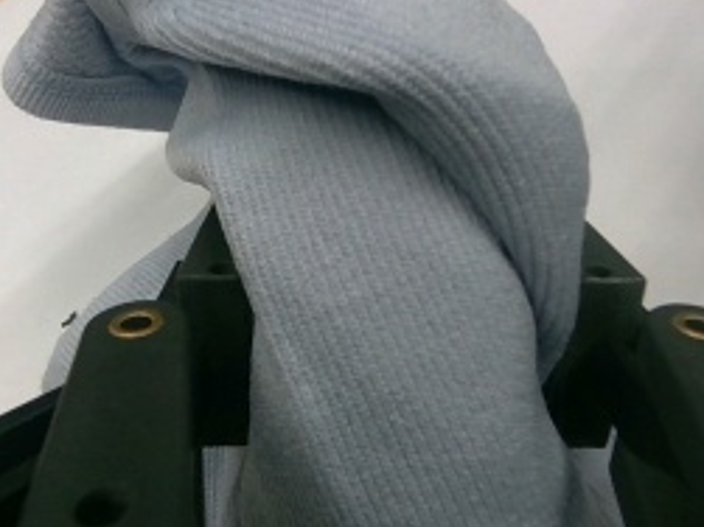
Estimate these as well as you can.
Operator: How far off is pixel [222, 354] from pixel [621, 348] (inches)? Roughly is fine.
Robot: Roughly 2in in a straight line.
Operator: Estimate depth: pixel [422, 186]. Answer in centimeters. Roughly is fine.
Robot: Approximately 8cm.
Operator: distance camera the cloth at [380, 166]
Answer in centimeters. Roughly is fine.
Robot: The camera is 8cm from the cloth at [380, 166].
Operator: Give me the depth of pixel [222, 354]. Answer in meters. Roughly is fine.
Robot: 0.08m from the camera.
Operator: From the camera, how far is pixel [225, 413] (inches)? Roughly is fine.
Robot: Depth: 3in.
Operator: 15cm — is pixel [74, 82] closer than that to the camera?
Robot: yes
